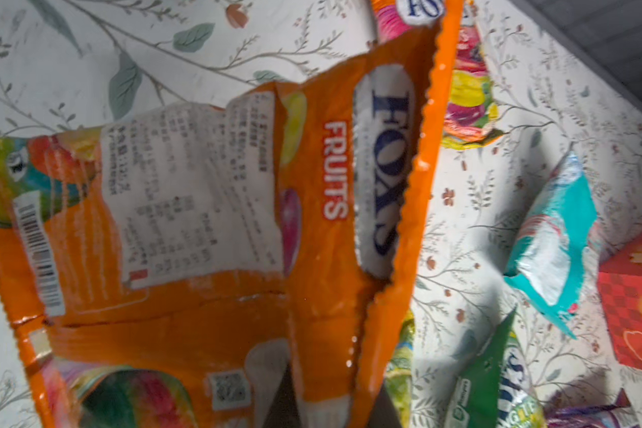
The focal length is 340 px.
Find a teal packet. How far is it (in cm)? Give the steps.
Location: (555, 253)
Endpoints: (537, 310), (583, 171)
Apparent size = √((583 - 537)² + (310 - 171)²) = 146 px
Real size ≈ 13.7 cm
Distance from the camera = focal length · real size / apparent size = 340 · 13.7 / 146 = 31.9 cm
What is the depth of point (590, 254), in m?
0.377
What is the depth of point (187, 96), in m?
0.222
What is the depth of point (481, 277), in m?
0.329
